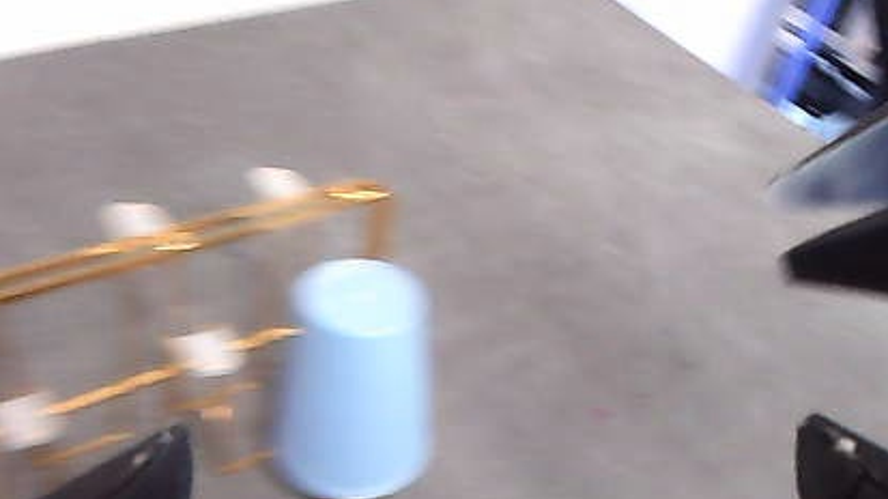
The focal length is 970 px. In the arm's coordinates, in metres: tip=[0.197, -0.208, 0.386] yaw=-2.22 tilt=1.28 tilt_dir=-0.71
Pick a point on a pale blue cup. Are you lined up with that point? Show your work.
Pale blue cup: at (353, 424)
Spot straight below the gripper: below the image
Offset right in the image ≈ -0.011 m
Offset up in the image ≈ 0.251 m
Image right, in the arm's axes = (cos(yaw), sin(yaw)) = (cos(-2.22), sin(-2.22)) = (-0.605, -0.797)
Image up, in the arm's axes = (-sin(yaw), cos(yaw)) = (0.797, -0.605)
Move = offset right × image right + offset up × image up = -0.011 × (-0.605, -0.797) + 0.251 × (0.797, -0.605) = (0.207, -0.143) m
Goal = tip + move = (0.197, -0.208) + (0.207, -0.143) = (0.404, -0.351) m
Distance to move = √(0.207² + (-0.143)²) = 0.252 m
Lined up (within 0.02 m)? 0.252 ≥ 0.02, so no
